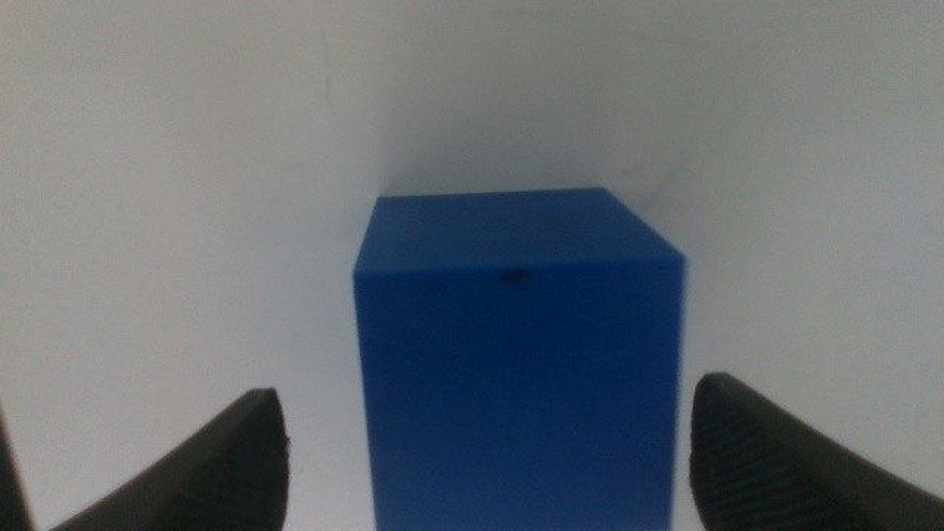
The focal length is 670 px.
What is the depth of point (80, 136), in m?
0.149
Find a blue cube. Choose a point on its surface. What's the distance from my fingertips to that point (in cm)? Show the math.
Where the fingertips would meet: pixel (493, 439), depth ~ 11.9 cm
Blue cube: pixel (515, 354), depth ~ 11.0 cm
Ahead = object depth - fingertip depth = 11.0 - 11.9 = -0.9 cm
Right of the fingertips ~ 0.3 cm
Down from the fingertips ~ -1.6 cm
Total distance = sqrt(ahead**2 + right**2 + down**2) = sqrt((-0.9)**2 + 0.3**2 + (-1.6)**2) = 1.9 cm
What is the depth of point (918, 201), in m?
0.160
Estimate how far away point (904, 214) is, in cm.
16.1
